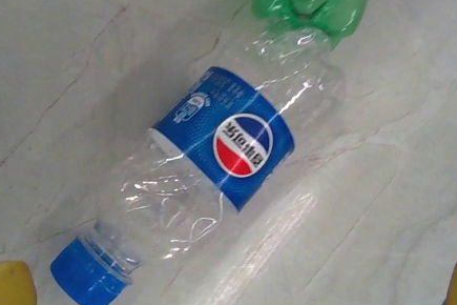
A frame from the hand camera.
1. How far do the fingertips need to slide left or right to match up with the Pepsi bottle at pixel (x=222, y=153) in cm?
0.7 cm left
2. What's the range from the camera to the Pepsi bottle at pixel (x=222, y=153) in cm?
16.9 cm
